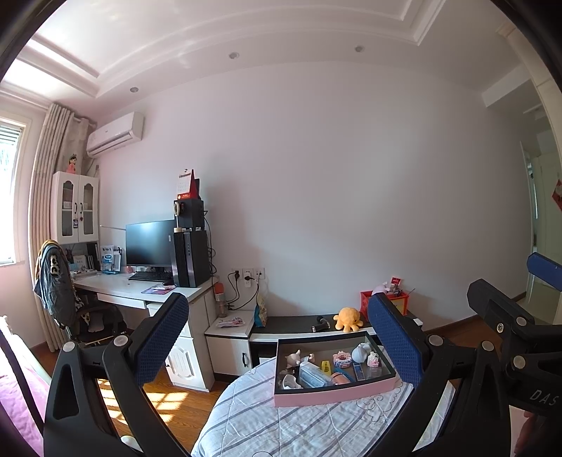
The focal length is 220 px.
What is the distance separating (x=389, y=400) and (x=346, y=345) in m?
0.27

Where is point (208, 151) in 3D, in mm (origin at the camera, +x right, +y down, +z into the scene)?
(-564, -665, 1645)

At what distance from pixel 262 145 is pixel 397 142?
1.13 metres

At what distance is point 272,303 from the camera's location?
5.270 feet

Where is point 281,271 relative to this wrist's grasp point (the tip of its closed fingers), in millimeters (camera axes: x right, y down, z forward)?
(40, 262, 1466)

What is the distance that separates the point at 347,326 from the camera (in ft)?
4.14

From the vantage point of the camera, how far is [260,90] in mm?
1595

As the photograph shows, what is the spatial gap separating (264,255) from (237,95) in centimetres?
139.6

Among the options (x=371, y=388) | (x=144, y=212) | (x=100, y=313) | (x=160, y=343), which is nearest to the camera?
(x=160, y=343)

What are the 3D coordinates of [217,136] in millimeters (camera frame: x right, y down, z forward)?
(-485, -791, 1635)

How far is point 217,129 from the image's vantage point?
1.64 metres

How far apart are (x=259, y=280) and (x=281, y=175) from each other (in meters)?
0.81

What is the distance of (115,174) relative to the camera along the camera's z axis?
175.9cm

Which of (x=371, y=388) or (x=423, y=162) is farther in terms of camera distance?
(x=423, y=162)

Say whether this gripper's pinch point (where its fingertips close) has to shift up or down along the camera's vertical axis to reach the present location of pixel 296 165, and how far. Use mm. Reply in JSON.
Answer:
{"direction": "up", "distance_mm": 538}

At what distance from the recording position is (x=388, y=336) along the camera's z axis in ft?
0.27

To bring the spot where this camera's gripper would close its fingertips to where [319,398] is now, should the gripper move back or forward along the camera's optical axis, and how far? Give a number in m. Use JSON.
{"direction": "forward", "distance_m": 0.232}

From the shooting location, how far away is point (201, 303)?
1294 millimetres

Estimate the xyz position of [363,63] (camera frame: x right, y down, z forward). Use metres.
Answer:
(0.831, -1.596, 1.464)

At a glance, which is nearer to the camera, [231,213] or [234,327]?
[234,327]

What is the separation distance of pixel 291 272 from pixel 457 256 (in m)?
1.55

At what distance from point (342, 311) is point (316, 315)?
306 mm

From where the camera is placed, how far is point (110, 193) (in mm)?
1767

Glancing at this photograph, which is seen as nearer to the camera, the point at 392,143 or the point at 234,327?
the point at 234,327

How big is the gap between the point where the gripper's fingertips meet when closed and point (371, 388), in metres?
0.45

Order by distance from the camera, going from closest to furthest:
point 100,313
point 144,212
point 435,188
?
point 100,313, point 435,188, point 144,212

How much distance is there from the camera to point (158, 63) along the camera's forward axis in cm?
125.3
